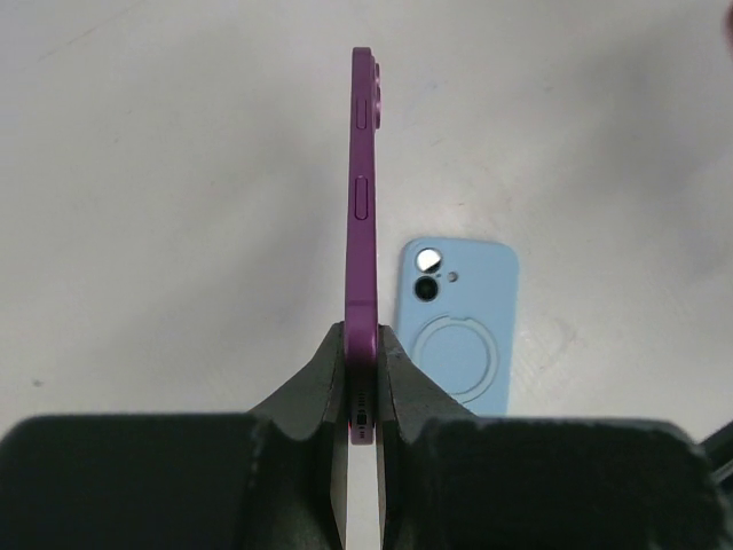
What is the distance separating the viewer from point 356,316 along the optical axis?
0.117 metres

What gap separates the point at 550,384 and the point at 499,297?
0.069 m

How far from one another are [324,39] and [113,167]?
0.519ft

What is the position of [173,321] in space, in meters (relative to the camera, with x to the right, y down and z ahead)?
(-0.123, 0.025, 0.282)

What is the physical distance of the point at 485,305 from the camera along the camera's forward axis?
0.285 meters

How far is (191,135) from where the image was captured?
0.936 feet

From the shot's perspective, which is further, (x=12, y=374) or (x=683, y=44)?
(x=683, y=44)

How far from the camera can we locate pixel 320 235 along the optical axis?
289 millimetres

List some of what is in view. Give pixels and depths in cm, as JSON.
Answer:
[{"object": "purple phone", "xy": [363, 206], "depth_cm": 12.9}]

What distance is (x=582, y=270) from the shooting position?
0.980 feet

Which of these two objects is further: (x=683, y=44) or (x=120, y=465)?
(x=683, y=44)

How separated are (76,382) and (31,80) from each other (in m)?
0.192

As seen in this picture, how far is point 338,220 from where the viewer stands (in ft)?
0.951

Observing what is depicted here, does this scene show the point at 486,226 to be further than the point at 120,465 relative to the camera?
Yes

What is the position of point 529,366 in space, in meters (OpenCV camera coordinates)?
(0.106, 0.055, 0.296)

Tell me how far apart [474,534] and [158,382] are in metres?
0.292

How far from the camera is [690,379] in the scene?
30.2 cm

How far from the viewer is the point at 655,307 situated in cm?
30.1
